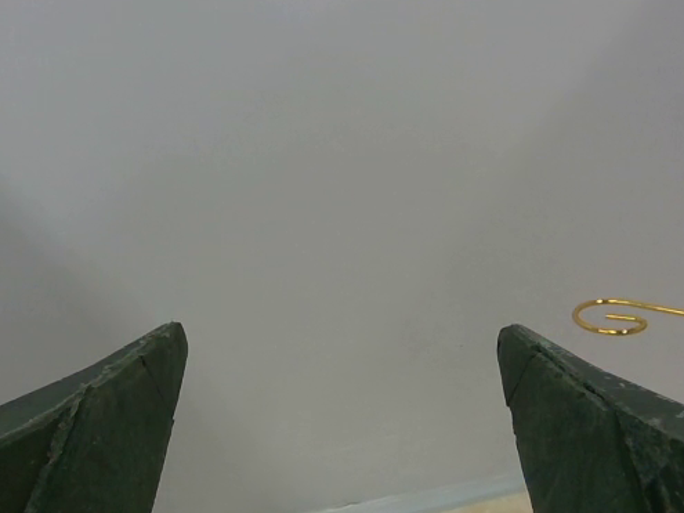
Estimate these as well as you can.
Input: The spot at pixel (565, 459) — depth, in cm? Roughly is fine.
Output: about 10 centimeters
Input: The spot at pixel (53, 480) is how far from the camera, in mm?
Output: about 82 millimeters
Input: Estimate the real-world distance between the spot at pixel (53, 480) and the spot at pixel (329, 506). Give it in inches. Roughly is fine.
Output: about 24 inches
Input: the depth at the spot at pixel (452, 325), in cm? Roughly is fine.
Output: about 57 centimeters
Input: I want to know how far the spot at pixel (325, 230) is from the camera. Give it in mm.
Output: about 521 millimeters
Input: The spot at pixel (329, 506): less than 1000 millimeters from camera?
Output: yes
